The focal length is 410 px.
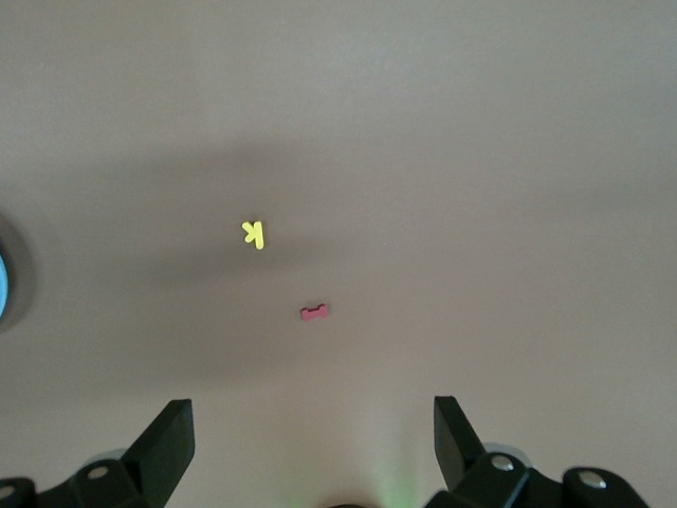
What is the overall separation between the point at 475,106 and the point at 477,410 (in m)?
0.435

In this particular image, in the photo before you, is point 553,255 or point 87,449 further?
point 87,449

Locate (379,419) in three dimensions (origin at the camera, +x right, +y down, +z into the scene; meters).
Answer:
(0.057, 0.242, 0.603)

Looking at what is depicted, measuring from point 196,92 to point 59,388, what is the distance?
1.397ft

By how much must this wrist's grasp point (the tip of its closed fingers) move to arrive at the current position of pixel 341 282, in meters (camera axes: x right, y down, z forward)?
(0.011, -0.027, 0.356)

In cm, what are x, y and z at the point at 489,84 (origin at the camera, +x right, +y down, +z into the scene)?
(16.5, -19.1, 45.3)

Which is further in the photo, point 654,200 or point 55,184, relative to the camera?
point 654,200

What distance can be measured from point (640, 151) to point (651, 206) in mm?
77

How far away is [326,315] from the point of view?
533 mm

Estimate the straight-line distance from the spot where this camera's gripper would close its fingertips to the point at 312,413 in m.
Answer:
0.456

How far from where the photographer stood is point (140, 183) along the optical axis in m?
0.455

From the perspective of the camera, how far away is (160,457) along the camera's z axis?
0.121 meters

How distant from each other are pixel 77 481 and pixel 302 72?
41.7 cm

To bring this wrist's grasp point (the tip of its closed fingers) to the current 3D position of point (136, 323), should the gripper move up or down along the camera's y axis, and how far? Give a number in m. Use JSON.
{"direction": "down", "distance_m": 0.025}

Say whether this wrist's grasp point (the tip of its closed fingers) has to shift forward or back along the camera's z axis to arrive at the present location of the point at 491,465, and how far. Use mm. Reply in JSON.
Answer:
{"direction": "back", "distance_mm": 61}

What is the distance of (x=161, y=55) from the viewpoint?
0.414 metres

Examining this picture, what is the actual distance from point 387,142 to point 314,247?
0.150 m

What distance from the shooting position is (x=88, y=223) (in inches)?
18.28

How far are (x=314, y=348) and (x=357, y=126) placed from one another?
0.290 metres

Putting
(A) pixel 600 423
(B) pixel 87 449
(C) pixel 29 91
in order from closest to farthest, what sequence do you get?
(C) pixel 29 91 < (B) pixel 87 449 < (A) pixel 600 423

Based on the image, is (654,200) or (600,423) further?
(600,423)

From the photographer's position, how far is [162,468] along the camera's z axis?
0.123 meters

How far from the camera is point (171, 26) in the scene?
1.331 feet

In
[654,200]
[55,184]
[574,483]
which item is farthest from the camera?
[654,200]

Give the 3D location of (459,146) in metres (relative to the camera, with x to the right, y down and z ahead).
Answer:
(0.138, -0.127, 0.474)

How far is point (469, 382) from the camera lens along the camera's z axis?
1.951 ft

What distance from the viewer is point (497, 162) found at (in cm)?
48.5
